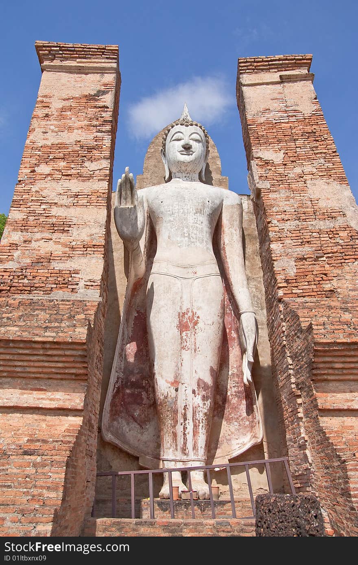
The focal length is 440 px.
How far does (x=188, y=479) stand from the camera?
4.84 m

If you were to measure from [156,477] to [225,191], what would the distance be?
4.26m

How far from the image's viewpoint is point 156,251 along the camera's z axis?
21.5 feet

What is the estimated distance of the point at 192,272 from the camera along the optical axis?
598cm

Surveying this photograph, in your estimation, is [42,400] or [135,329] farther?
[135,329]

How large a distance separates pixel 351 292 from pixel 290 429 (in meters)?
1.83

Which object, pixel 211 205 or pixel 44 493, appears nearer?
pixel 44 493

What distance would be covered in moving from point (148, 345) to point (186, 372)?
76cm

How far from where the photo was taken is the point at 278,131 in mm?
7164

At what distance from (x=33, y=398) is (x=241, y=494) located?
290 cm

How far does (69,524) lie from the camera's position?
3902 mm

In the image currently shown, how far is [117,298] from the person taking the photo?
22.7ft

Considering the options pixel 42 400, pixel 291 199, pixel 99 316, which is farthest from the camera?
pixel 291 199

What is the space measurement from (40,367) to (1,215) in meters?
13.4

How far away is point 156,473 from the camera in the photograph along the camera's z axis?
552 centimetres

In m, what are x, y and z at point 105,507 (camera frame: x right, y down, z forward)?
(-0.87, 2.70, 5.23)

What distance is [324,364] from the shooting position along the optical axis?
4.75 meters

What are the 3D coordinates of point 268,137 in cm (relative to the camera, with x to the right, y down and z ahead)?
(145, -236, 711)

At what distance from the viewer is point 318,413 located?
460 cm

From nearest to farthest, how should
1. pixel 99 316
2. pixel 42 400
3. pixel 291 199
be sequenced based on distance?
pixel 42 400 < pixel 99 316 < pixel 291 199

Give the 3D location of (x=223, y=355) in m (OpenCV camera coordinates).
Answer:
(0.63, 1.03, 6.16)

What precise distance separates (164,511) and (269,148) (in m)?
5.37

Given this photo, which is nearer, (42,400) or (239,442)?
(42,400)
